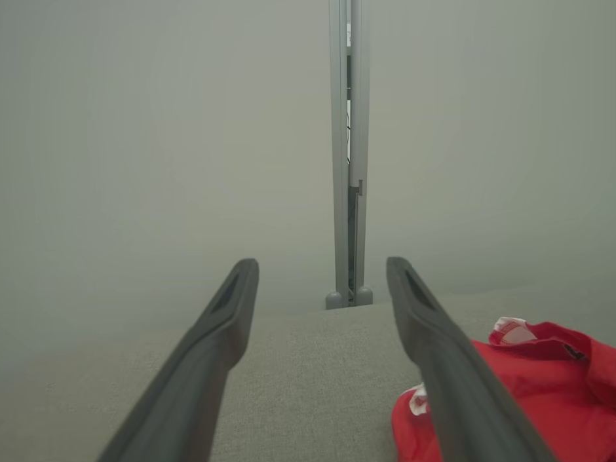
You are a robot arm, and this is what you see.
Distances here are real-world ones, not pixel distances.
<question>Give an estimate of the distance between pixel (577, 40) and pixel (440, 59). No need to be exact.</question>
<answer>approx 305 mm</answer>
<question>Quick one: depth of pixel (577, 40)? No need to be exact.</question>
<answer>Roughly 626 mm from the viewpoint.</answer>
<question>Is pixel (294, 63) or pixel (428, 322) the nearer one?</question>
<answer>The closer one is pixel (428, 322).</answer>
<question>depth of pixel (99, 79)
No need to be exact.</question>
<answer>Roughly 583 mm from the viewpoint.</answer>
<question>Work out whether pixel (610, 99) or pixel (15, 417) is the more distant one.</question>
<answer>Pixel (610, 99), I'd say.</answer>
<question>Depth to pixel (440, 59), please. No need to be exact.</question>
<answer>Approximately 628 mm.</answer>
<question>How far apart are pixel (610, 99) and pixel (15, 417) in real space, point to point? No need to be exact.</question>
<answer>About 1147 mm apart.</answer>
<question>Please estimate how far pixel (99, 79) lies from pixel (428, 322). No need to be exact.</question>
<answer>Somewhere around 704 mm.</answer>
